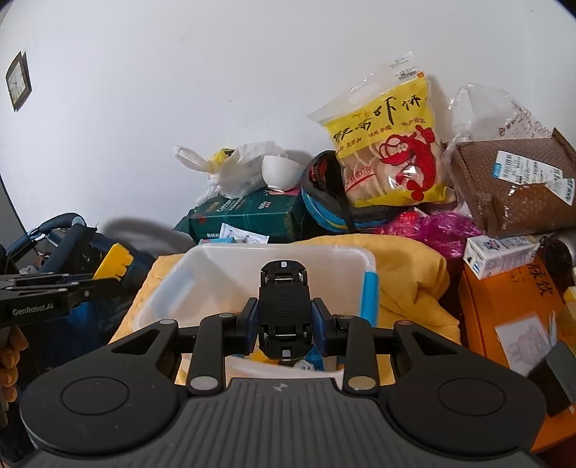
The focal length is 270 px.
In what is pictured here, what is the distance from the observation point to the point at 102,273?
0.664 feet

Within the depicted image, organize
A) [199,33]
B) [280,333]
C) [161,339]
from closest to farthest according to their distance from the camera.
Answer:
[161,339], [280,333], [199,33]

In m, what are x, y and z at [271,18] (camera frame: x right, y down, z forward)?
(-0.036, -0.518, 0.462)

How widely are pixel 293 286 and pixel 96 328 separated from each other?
735mm

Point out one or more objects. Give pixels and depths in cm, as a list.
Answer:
- yellow cloth [407, 274]: 36.0 cm
- black toy car [284, 310]: 13.4 cm

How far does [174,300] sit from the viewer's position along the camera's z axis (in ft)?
1.170

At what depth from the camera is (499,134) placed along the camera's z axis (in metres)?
0.382

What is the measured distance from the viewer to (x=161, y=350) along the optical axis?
6.8 centimetres

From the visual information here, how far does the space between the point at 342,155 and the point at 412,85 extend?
219 mm

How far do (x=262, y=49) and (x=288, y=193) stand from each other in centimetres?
36.3

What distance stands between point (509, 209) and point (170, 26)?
0.860m

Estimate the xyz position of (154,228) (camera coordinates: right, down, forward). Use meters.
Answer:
(-0.529, -0.057, 0.986)

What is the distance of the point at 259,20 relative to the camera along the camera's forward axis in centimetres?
46.9

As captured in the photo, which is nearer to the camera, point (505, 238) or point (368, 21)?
point (505, 238)

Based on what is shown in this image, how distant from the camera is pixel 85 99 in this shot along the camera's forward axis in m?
0.689

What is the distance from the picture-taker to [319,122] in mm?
600

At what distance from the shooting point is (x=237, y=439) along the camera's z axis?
4.0cm

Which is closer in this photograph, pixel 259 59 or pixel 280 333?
pixel 280 333
